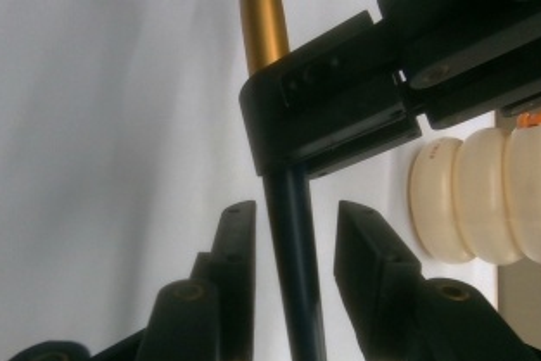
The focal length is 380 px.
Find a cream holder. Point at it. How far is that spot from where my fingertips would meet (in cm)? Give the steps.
Where the fingertips would meet: at (291, 236), depth ≈ 11.2 cm
Cream holder: at (498, 209), depth ≈ 24.0 cm
Ahead = object depth − fingertip depth = 24.0 − 11.2 = 12.8 cm
Right of the fingertips ≈ 14.4 cm
Down from the fingertips ≈ -0.8 cm
Total distance = √(ahead² + right² + down²) = √(12.8² + 14.4² + (-0.8)²) = 19.3 cm
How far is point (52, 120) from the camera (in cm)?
11.8
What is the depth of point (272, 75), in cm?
8.8
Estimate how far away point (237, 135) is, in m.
0.171
